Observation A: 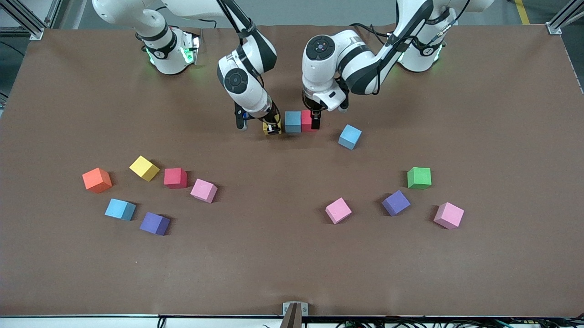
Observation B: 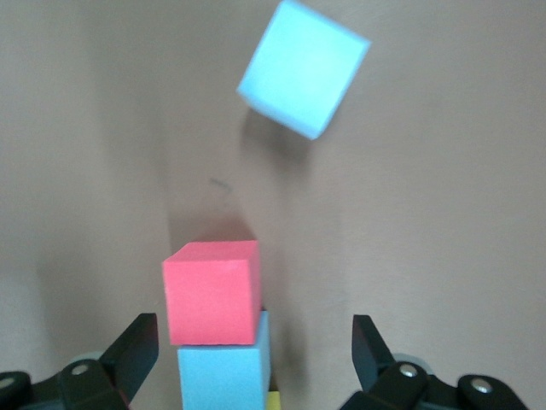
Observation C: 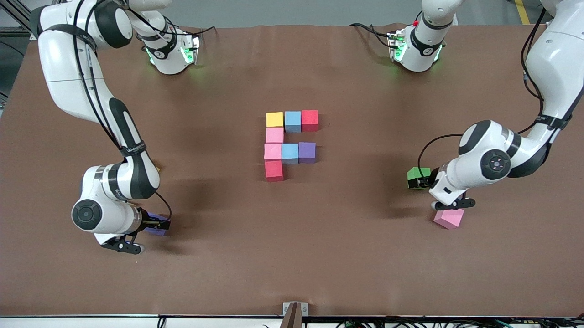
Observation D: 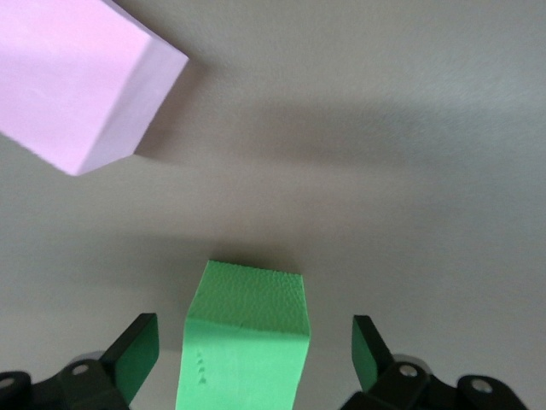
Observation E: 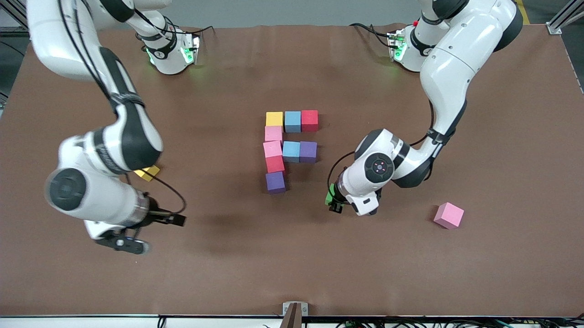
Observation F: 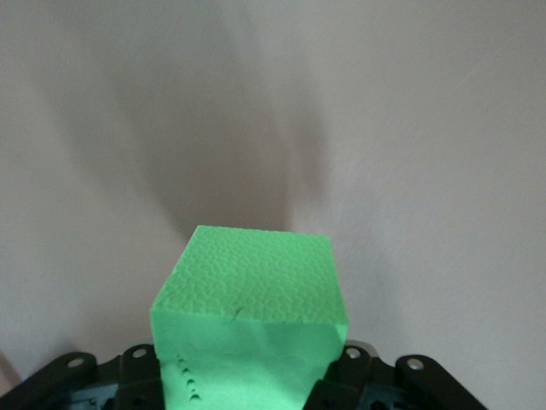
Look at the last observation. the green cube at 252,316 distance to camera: 98 millimeters
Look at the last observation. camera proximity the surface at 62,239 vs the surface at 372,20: the surface at 372,20
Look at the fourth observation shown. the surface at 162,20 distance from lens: 167 millimeters
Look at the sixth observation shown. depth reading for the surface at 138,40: 169 millimeters
